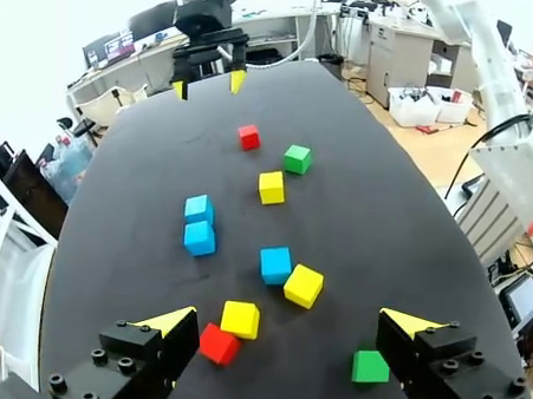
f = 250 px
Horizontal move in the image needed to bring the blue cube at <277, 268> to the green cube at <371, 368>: right.
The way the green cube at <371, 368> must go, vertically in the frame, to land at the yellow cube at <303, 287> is up.
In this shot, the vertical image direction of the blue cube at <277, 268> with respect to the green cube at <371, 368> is up.
